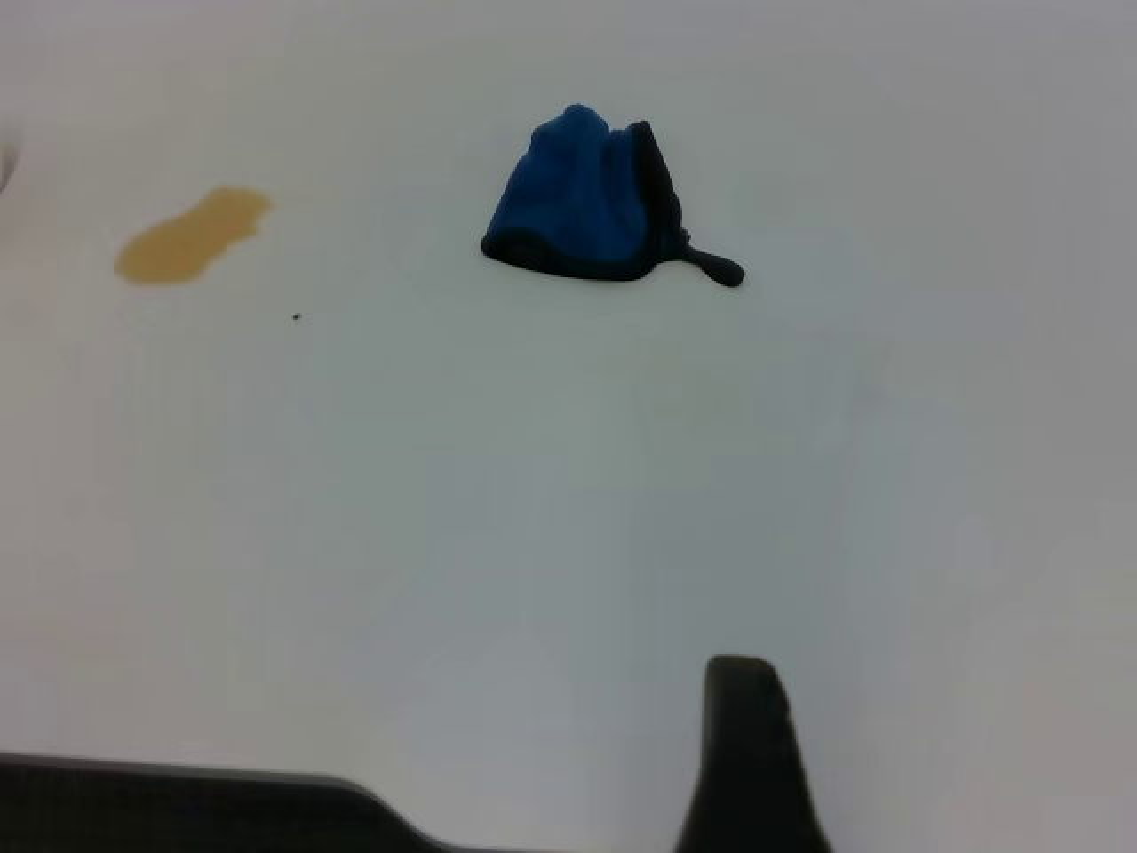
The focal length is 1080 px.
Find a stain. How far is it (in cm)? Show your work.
Position in the image: (171, 253)
Endpoints: (128, 280), (266, 197)
Apparent span = sqrt((266 - 128)^2 + (280 - 197)^2) = 161 px
Actual span ≈ 9.3 cm
Distance = focal length * actual span / apparent span = 1080 * 9.3 / 161 = 62.4 cm
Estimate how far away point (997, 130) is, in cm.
67.3
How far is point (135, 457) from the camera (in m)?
0.552
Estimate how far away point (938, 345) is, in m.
0.585
